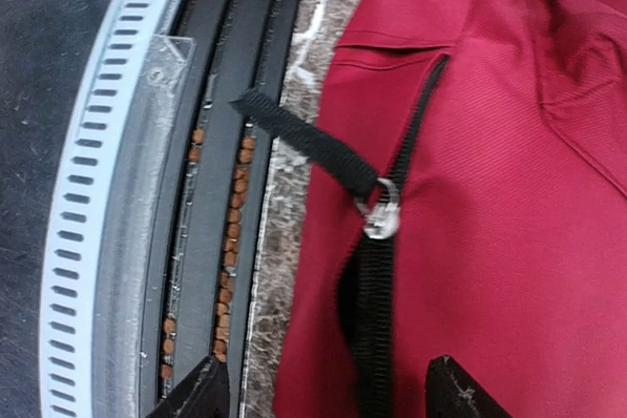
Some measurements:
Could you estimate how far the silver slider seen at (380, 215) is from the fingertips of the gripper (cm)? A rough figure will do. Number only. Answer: 5
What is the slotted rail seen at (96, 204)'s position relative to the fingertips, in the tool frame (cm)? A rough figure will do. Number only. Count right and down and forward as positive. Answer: [-13, -1, +9]
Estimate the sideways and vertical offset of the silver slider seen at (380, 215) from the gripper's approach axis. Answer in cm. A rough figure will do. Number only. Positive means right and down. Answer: [+1, -4]
